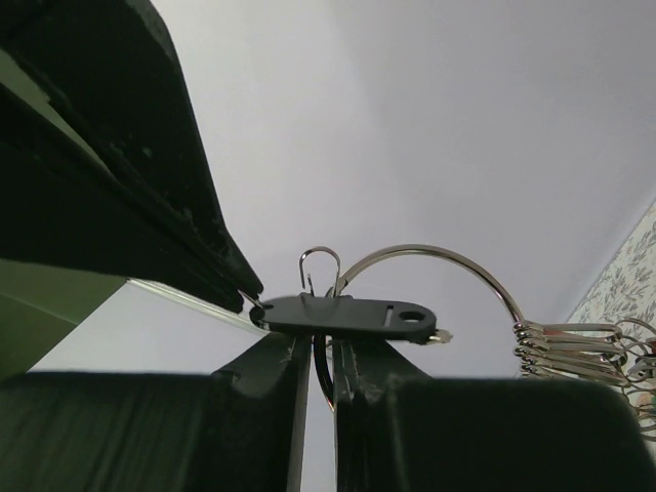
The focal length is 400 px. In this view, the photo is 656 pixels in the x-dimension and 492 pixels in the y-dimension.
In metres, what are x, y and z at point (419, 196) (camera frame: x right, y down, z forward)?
(0.155, -0.097, 0.695)

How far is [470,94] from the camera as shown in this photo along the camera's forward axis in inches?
23.33

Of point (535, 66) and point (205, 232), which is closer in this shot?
point (205, 232)

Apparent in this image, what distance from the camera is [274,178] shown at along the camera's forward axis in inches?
30.08

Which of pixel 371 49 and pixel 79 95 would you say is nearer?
pixel 79 95

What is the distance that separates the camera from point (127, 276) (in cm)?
8.1

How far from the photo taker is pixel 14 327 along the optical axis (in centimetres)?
204.9

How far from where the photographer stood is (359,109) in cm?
65.1

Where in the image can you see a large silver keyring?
[431, 250]

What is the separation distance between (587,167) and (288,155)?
48.7 cm

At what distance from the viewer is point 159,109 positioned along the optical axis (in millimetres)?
68

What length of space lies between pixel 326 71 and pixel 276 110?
11.3cm

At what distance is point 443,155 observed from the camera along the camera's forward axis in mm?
649

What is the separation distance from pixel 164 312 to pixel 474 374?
2.294ft

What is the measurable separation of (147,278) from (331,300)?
0.058 metres

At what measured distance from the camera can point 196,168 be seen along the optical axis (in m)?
0.079

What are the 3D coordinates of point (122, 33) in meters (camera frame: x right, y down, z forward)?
(-0.031, -0.033, 0.059)

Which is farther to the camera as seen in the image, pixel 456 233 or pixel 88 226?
pixel 456 233

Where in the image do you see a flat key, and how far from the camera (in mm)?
[350, 313], 106 mm
